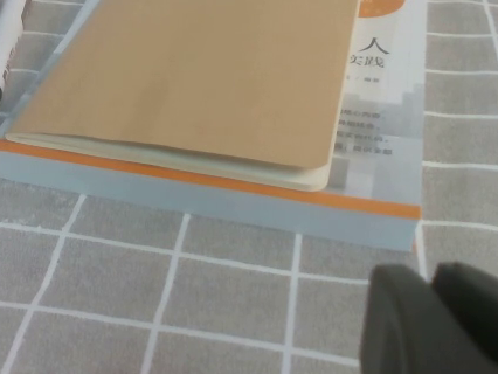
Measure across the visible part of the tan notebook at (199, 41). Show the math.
Real size ≈ 13.5 cm
Edges: (86, 23), (345, 66)
Apparent size = √((345 − 86)² + (66 − 23)²) = 263 px
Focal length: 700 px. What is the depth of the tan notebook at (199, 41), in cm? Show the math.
Depth = focal length × real size / apparent size = 700 × 13.5 / 263 = 35.9 cm
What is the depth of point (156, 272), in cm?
27.9
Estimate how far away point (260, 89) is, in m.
0.32
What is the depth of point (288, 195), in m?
0.28
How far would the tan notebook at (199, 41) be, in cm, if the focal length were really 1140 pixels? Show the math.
Depth = focal length × real size / apparent size = 1140 × 13.5 / 263 = 58.5 cm
